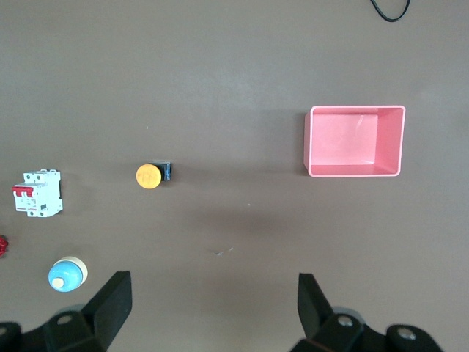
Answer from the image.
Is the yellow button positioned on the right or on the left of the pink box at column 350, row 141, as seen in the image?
left
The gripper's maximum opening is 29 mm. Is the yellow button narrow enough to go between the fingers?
No
